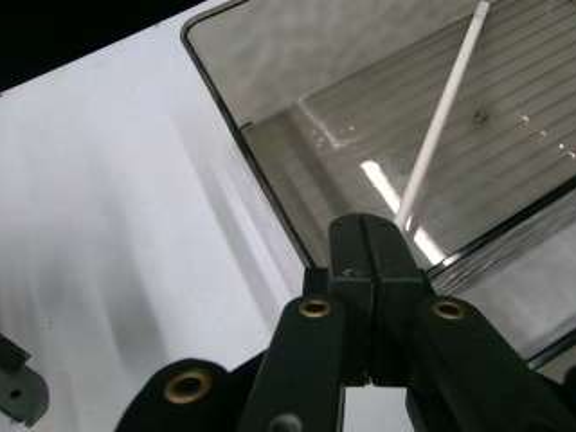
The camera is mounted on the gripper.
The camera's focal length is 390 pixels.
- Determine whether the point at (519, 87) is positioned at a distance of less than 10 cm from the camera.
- No.
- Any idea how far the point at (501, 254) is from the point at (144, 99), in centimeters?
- 24.5 cm.
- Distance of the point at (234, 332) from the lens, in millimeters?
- 193 mm.
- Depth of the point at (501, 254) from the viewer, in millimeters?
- 148 mm.
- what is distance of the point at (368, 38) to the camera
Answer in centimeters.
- 23.4 cm.
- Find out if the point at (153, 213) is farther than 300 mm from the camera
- No.
